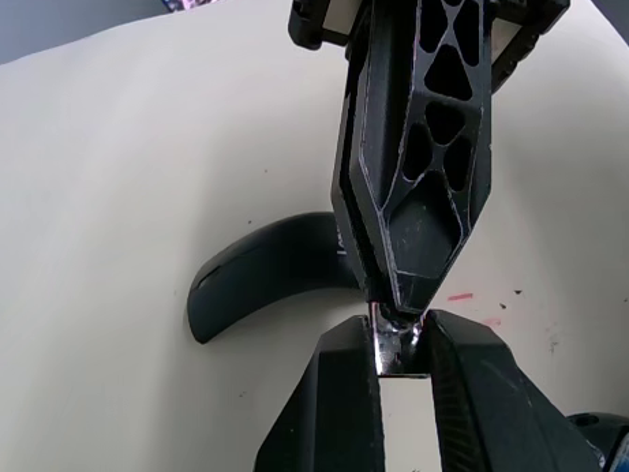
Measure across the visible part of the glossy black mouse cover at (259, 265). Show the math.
Real span ≈ 3.5 cm
Opposite edges: (248, 234), (272, 302)
Span in pixels = √((272 − 248)² + (302 − 234)²) = 72 px
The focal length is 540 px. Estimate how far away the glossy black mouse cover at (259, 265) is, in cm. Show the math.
Depth = focal length × real span ÷ span in pixels = 540 × 3.5 ÷ 72 = 26.2 cm
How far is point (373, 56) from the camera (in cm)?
11.8
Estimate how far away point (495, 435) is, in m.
0.065
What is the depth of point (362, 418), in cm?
6.8
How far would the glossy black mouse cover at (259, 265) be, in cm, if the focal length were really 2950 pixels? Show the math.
Depth = focal length × real span ÷ span in pixels = 2950 × 3.5 ÷ 72 = 143.4 cm
